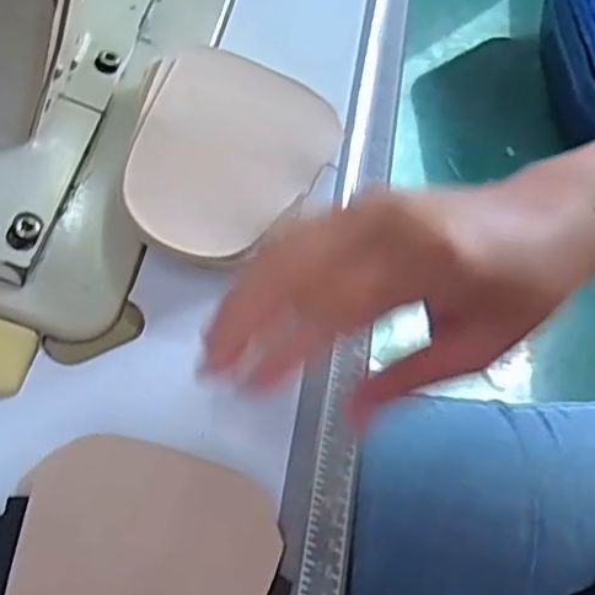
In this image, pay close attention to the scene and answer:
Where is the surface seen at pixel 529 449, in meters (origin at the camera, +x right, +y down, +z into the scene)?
(0.123, 0.081, 0.412)

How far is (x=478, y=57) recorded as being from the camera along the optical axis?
5.681 ft

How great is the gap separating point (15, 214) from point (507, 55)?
5.456 ft

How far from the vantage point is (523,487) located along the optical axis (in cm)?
38.8

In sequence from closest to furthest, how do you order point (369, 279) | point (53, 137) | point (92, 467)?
point (369, 279), point (92, 467), point (53, 137)

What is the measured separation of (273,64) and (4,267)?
0.766 feet

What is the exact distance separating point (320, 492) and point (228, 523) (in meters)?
0.048

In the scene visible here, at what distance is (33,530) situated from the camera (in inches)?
9.32

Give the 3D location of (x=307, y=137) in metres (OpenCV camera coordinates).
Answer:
(0.003, -0.077, 0.344)

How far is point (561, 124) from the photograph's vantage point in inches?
64.15

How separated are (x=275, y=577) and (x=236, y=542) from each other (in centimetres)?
1.8

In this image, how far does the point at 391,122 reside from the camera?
0.436m

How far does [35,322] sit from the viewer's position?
11.13 inches

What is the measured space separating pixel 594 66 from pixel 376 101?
3.917 feet

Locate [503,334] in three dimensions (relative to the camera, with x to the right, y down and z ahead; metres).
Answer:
(0.066, 0.012, 0.248)

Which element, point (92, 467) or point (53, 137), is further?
point (53, 137)

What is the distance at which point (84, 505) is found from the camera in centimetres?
24.5

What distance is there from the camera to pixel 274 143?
33.4 centimetres

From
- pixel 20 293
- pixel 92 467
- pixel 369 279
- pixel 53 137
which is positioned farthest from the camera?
pixel 53 137

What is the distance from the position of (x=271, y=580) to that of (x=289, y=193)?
0.161 meters

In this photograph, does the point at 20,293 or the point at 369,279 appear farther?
the point at 20,293

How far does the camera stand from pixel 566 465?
0.416 metres
